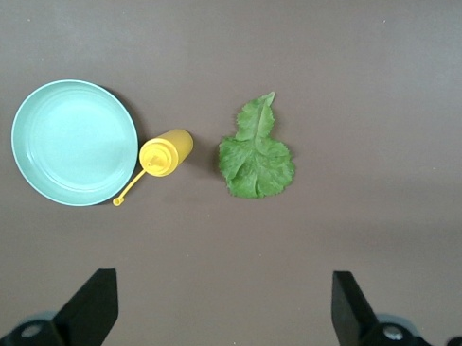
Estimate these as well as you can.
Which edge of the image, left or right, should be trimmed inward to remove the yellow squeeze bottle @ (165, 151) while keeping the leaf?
left

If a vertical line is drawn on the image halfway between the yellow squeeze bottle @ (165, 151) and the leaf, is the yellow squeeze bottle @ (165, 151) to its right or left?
left

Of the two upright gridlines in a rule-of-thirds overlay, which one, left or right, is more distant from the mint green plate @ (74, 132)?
right

